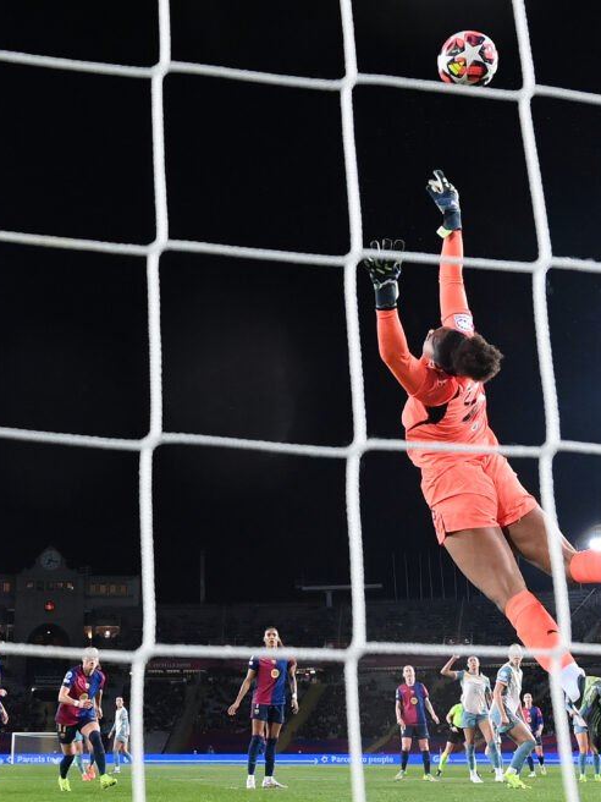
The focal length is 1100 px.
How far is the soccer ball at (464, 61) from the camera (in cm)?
508.2
